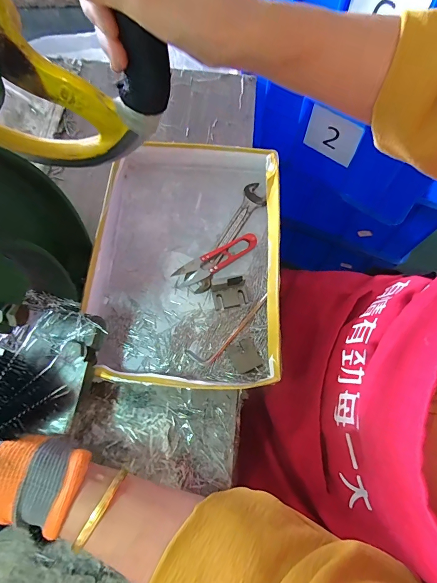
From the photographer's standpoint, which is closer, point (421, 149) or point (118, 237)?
point (421, 149)

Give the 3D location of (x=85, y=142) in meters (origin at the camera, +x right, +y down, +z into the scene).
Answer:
(-0.128, -0.144, 0.334)

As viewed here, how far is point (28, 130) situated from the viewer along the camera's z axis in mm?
503

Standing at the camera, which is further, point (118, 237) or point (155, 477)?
point (118, 237)

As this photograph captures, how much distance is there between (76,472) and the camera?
239 millimetres

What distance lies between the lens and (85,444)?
1.128 feet

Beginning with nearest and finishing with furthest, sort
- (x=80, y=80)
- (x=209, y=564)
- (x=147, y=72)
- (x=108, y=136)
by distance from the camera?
1. (x=209, y=564)
2. (x=147, y=72)
3. (x=80, y=80)
4. (x=108, y=136)

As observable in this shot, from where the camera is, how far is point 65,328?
1.077ft

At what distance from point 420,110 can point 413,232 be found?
26.10 inches

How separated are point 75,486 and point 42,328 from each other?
155mm

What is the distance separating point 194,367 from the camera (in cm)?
38.4

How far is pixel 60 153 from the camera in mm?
345

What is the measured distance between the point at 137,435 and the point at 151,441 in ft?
0.051

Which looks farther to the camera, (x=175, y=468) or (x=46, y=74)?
(x=175, y=468)

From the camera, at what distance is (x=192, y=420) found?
0.369 m

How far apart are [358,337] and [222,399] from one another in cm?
16.6

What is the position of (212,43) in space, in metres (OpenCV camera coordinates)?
(-0.004, -0.151, 0.209)

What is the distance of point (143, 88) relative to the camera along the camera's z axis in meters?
0.256

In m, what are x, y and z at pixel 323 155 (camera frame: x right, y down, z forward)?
(0.206, -0.264, 0.656)

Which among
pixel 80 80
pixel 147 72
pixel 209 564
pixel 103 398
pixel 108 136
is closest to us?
pixel 209 564

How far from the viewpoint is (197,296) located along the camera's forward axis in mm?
415

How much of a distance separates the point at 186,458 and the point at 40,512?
0.157 metres

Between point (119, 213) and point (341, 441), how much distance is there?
381 mm
